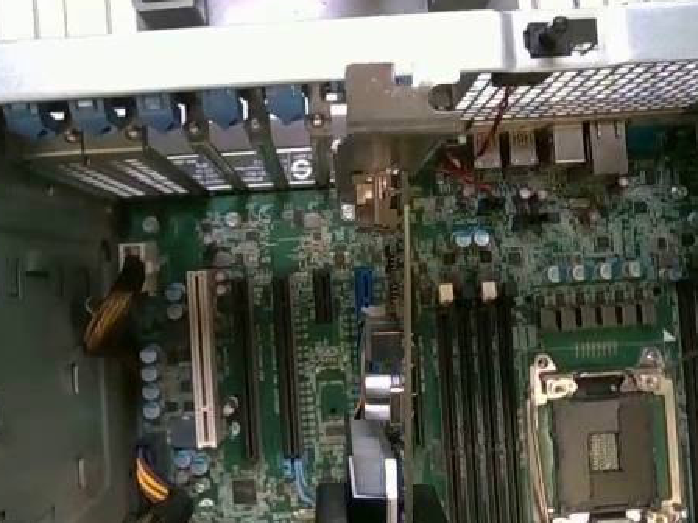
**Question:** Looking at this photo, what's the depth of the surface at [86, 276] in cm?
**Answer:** 26.9 centimetres.

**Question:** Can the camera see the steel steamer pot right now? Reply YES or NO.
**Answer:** NO.

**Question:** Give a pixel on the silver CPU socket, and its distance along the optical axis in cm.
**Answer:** [606, 445], 31.3 centimetres

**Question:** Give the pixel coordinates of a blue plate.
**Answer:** I can't find the blue plate in this picture.

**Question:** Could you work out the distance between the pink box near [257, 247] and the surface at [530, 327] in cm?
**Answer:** This image doesn't seem to have a pink box in it.

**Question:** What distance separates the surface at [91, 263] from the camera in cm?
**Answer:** 27.4 centimetres.

